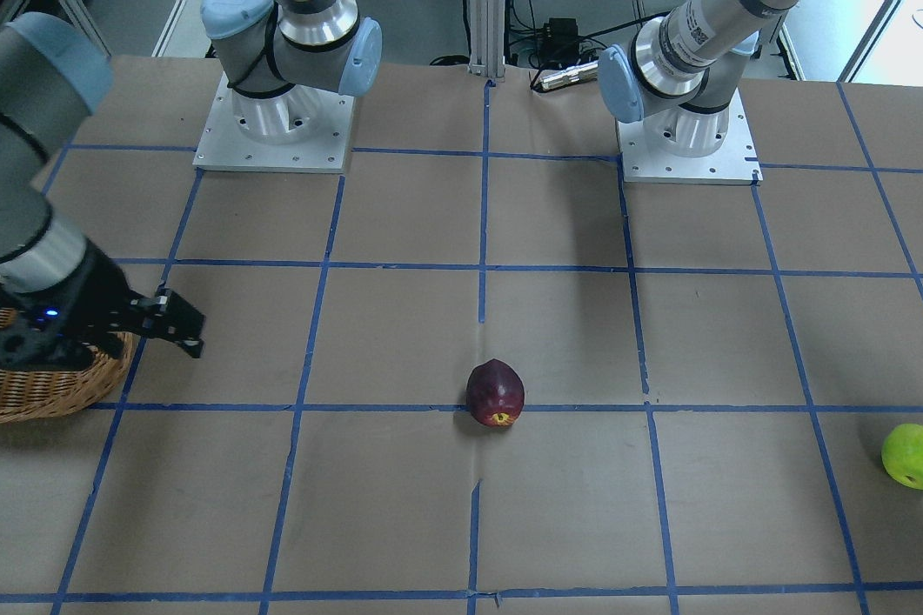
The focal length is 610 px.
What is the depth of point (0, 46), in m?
0.462
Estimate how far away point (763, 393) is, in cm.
88.3
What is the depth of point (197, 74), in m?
1.160
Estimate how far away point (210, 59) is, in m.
1.169
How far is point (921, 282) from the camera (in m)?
0.995
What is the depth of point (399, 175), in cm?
105.4
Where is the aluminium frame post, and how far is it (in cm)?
(487, 17), 109.0 cm
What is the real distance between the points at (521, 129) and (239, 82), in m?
0.479
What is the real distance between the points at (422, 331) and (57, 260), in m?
0.473
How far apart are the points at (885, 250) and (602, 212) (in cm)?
48.5
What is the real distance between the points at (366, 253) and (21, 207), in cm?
52.9
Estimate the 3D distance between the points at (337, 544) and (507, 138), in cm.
73.6
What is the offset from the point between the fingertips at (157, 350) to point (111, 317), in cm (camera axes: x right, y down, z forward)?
0.8, -3.7, -8.7
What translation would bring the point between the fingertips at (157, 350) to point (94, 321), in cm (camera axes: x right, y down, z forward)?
1.4, -3.3, -11.9
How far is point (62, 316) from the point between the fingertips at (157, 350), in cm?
14.1
